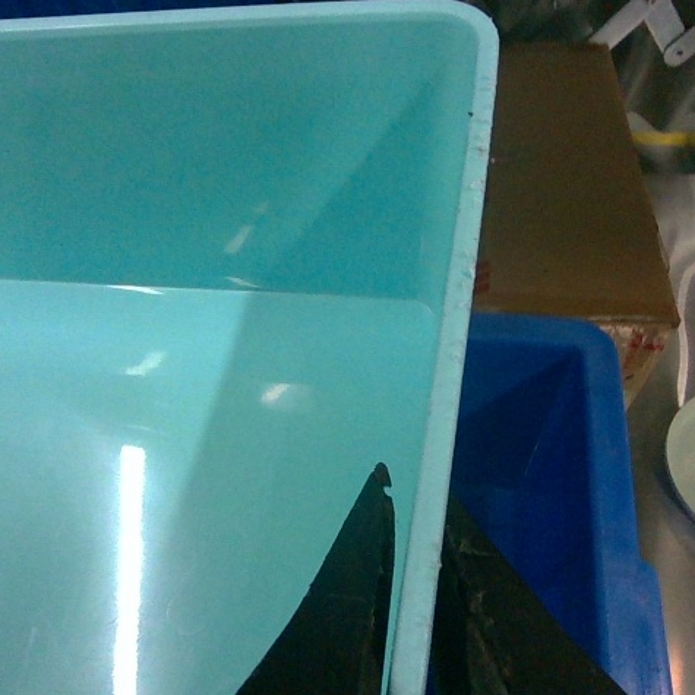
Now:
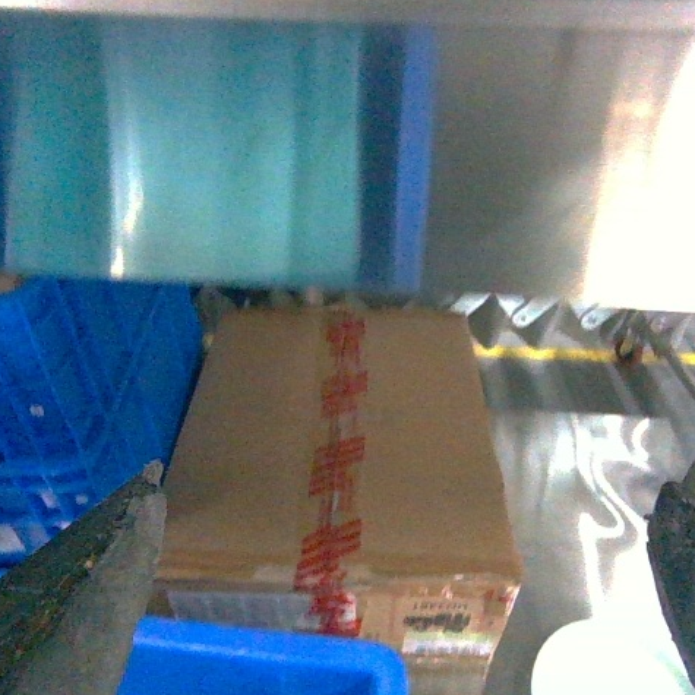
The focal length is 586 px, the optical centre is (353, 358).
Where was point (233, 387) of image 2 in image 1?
hidden
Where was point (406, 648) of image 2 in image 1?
hidden
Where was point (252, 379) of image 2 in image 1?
hidden
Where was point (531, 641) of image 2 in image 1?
[666, 407]
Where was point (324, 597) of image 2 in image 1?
hidden
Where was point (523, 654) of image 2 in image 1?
[658, 415]
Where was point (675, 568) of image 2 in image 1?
on the gripper
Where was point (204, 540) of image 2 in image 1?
hidden
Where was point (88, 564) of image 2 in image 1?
on the gripper
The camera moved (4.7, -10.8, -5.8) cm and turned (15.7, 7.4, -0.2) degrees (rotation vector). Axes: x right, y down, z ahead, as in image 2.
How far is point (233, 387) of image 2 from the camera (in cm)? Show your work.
In image 1: hidden, so can't triangulate
Depth ≈ 76.3 cm
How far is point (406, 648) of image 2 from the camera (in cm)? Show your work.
In image 1: hidden, so can't triangulate
Depth ≈ 62.7 cm
